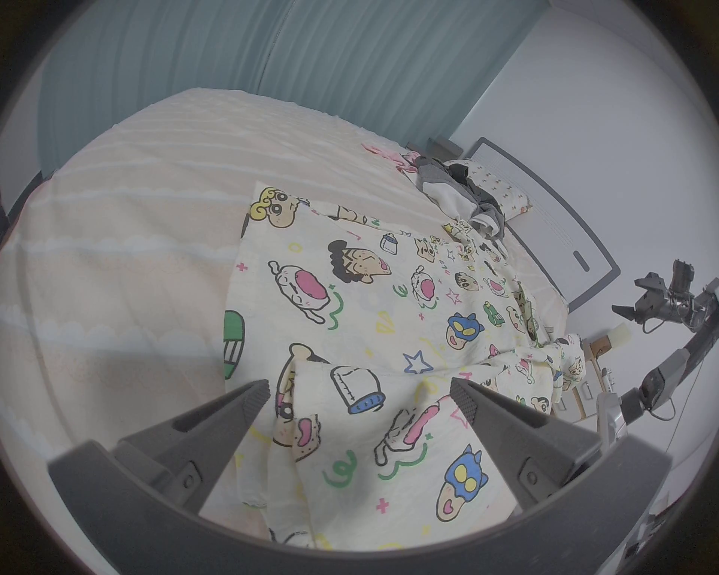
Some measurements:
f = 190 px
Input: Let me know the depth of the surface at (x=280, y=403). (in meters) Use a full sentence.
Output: The distance from the camera to the surface at (x=280, y=403) is 0.085 m.
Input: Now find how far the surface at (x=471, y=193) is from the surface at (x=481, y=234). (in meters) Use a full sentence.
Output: A string stretched from the surface at (x=481, y=234) to the surface at (x=471, y=193) would measure 0.143 m.
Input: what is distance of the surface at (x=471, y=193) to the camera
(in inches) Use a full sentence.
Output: The surface at (x=471, y=193) sits 20.4 in from the camera.
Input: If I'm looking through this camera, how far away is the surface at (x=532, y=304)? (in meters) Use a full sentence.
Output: The distance from the camera to the surface at (x=532, y=304) is 0.336 m.
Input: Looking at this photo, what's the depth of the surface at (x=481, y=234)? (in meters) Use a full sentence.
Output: The surface at (x=481, y=234) is at a depth of 0.492 m.
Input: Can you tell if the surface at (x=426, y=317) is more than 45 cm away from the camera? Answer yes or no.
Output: no
